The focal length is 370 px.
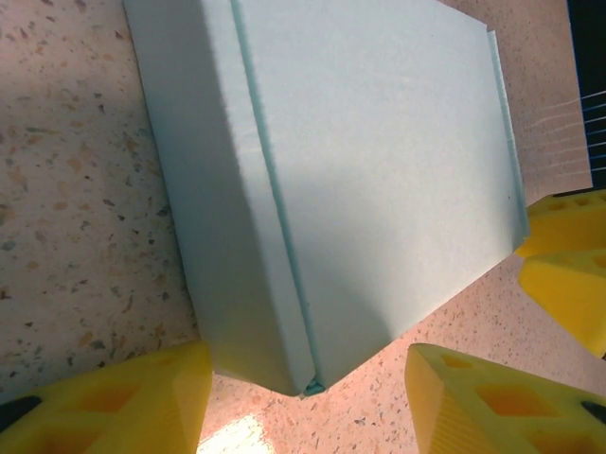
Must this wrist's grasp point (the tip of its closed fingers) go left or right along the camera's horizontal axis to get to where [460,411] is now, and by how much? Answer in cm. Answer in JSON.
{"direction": "right", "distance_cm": 2.6}

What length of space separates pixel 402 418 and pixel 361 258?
0.111 metres

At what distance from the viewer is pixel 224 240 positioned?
0.082 m

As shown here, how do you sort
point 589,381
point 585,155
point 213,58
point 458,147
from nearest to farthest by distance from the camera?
point 213,58, point 458,147, point 589,381, point 585,155

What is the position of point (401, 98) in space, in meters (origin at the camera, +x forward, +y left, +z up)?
(0.110, -0.030, 0.038)

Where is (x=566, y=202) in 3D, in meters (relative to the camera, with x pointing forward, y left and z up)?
(0.190, -0.137, 0.012)

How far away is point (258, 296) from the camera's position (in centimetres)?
7.7

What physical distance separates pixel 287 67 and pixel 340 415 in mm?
122

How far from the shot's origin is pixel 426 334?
18.3cm

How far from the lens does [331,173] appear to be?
0.087 m

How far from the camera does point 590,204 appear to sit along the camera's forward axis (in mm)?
182

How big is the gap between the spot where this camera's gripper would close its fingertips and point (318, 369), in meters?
0.016

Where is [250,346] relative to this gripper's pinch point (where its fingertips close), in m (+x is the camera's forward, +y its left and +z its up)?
(-0.010, 0.013, 0.007)

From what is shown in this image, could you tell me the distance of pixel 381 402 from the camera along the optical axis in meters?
0.154

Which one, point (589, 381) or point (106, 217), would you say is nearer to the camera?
point (106, 217)

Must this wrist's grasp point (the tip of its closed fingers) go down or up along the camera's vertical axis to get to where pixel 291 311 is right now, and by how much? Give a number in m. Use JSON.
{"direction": "up", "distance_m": 0.017}

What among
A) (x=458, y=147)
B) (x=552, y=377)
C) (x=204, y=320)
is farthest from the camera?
(x=552, y=377)

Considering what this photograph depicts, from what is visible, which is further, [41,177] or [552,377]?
[552,377]

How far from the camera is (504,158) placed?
16.3cm

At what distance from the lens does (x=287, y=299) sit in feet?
0.247

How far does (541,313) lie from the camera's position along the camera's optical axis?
0.309 m

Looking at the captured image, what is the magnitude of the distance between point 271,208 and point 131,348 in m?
0.052

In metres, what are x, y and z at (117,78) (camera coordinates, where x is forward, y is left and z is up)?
(0.095, 0.048, 0.039)

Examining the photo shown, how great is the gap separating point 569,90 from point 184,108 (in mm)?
549

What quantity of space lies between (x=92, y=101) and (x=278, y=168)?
53 mm

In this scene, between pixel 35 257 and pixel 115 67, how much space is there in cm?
5.1

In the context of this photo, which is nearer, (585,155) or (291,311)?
(291,311)
